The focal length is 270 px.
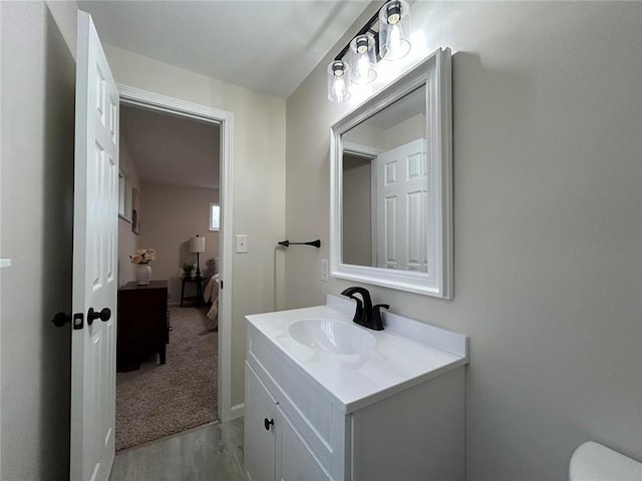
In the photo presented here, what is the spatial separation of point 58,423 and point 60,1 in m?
1.65

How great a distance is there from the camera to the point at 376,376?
0.71m

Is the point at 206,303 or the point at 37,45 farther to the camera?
the point at 206,303

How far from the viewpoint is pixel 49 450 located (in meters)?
0.97

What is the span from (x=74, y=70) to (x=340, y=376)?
5.65 feet

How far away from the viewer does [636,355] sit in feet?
1.82

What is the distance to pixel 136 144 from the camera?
3.23m

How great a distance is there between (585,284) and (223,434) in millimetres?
1926

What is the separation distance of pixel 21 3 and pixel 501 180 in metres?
1.46

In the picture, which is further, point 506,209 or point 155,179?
point 155,179

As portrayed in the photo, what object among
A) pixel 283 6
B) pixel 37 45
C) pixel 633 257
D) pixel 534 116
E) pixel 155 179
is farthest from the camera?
pixel 155 179

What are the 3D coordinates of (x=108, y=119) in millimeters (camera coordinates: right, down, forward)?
(-1003, -572, 1273)

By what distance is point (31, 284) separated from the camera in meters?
0.85

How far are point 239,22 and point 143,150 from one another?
280 centimetres

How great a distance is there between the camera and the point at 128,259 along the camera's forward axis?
11.1 feet

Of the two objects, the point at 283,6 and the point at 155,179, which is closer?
the point at 283,6

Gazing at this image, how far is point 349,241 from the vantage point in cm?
142

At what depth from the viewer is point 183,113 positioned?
5.58ft

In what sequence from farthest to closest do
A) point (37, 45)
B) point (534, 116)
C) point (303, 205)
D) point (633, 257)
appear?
point (303, 205) → point (37, 45) → point (534, 116) → point (633, 257)

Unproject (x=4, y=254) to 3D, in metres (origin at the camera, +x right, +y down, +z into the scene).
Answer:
(-0.83, 0.04, 0.71)

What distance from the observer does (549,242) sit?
68cm

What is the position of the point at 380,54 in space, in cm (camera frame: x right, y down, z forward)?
(24, -74, 107)

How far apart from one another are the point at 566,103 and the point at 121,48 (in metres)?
2.07
